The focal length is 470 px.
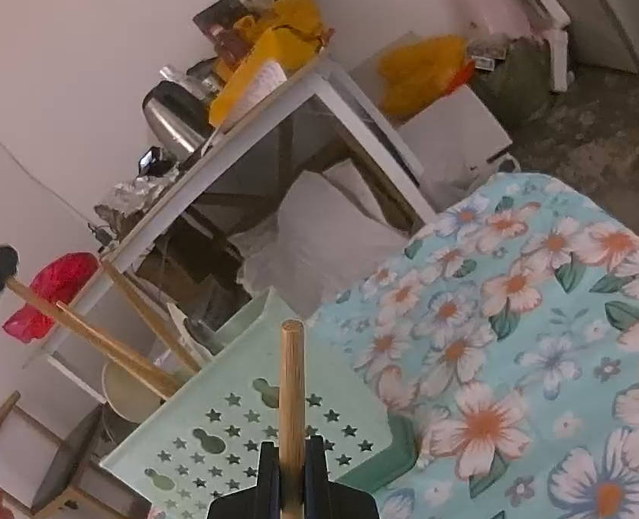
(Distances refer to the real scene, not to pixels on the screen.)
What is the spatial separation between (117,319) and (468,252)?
2.11 meters

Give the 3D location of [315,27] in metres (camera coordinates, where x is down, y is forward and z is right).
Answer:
(-0.795, 1.459, -0.006)

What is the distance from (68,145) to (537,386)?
2533 millimetres

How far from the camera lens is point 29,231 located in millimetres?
2065

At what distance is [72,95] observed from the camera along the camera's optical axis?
206.8 cm

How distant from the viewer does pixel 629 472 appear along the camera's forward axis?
6.76 inches

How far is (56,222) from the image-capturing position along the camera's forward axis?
225.6 centimetres

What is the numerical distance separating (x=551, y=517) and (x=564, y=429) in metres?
0.05

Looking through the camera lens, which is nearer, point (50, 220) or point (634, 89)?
point (634, 89)

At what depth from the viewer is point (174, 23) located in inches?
74.33

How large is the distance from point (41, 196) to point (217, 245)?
1095 millimetres

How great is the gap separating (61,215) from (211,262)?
0.99 m

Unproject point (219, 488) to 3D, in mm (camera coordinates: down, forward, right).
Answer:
(155, 290, -69)

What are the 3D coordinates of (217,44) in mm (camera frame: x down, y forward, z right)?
(-648, 1272, -289)

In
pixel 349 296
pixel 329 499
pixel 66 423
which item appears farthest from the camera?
pixel 66 423

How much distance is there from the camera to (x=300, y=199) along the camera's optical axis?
4.917 feet

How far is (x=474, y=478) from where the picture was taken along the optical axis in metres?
0.23

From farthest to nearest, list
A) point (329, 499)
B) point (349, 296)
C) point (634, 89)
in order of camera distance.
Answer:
point (634, 89), point (349, 296), point (329, 499)

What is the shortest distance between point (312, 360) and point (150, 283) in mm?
1782

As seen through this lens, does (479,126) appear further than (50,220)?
No

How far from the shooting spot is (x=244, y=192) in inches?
76.70

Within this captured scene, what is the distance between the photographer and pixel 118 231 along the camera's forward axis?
1020 mm

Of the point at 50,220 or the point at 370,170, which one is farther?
the point at 50,220
